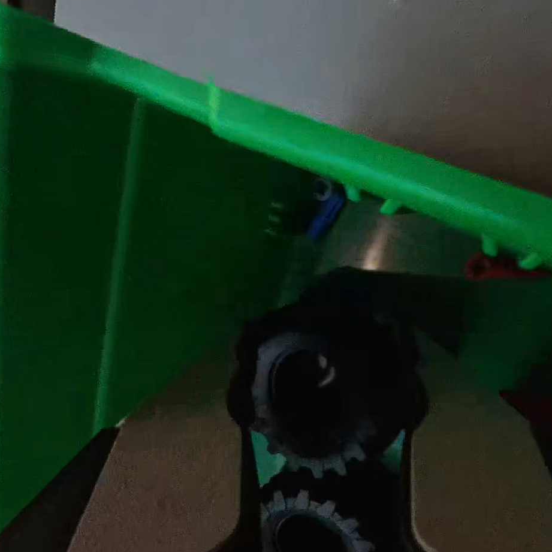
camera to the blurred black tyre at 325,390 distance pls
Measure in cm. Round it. Around 13 cm.
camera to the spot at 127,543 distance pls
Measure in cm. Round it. Around 7 cm.
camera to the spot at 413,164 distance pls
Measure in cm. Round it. Around 6 cm.
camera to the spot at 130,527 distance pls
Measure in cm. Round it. Around 7 cm.
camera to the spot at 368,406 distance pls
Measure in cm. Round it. Around 12 cm.
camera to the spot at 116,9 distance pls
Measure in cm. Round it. Around 19 cm.
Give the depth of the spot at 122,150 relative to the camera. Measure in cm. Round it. 10 cm, roughly.
